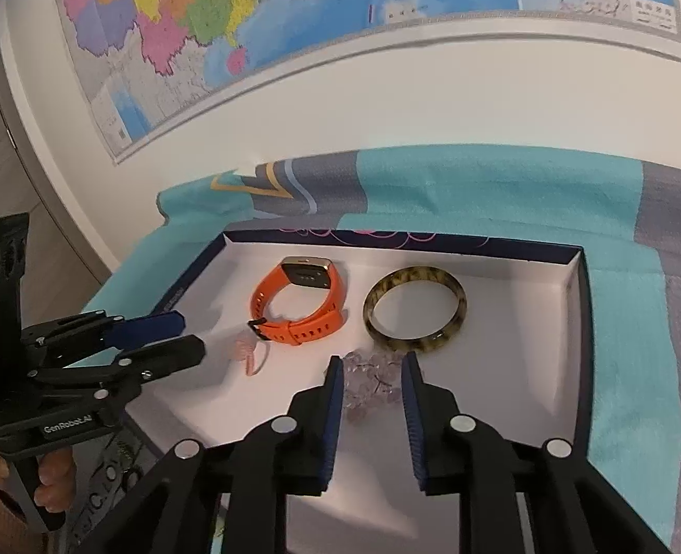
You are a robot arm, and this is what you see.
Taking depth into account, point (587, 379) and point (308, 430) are 10.9 cm apart.
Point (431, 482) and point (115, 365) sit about 14.7 cm from each other.
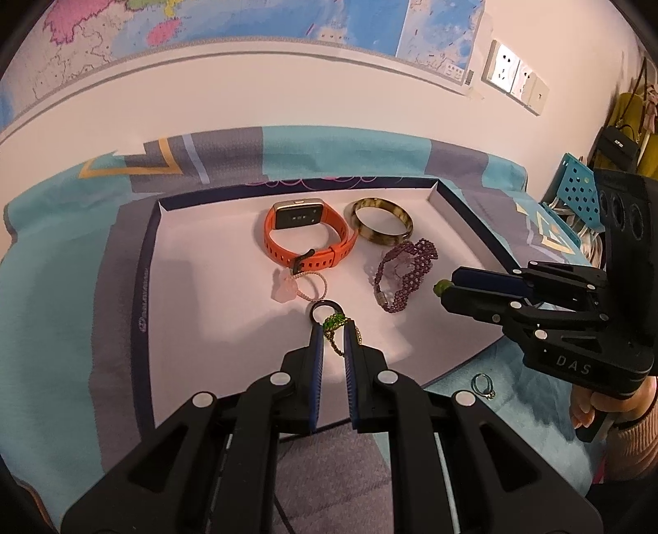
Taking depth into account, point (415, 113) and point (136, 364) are 41.4 cm apart.
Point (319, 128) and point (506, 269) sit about 26.4 cm from each other.
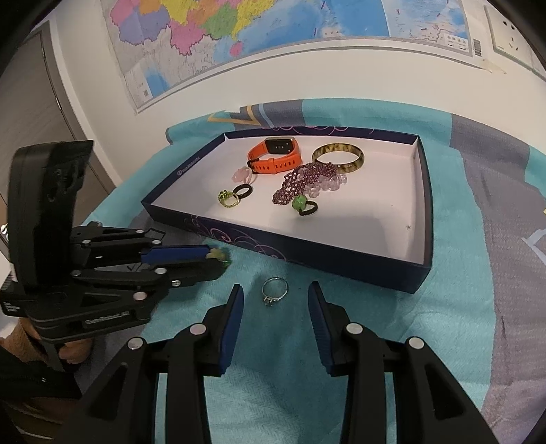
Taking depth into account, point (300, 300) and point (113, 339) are 17.6 cm apart.
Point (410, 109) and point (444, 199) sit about 17.9 cm from each other.
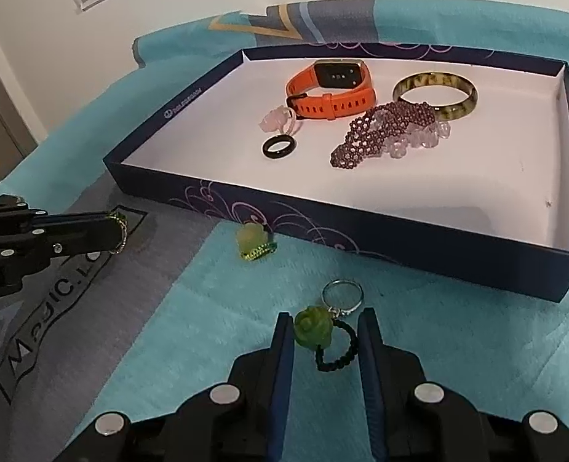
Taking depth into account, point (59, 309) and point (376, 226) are 19.7 cm apart.
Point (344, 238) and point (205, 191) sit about 8.1 cm from each other.
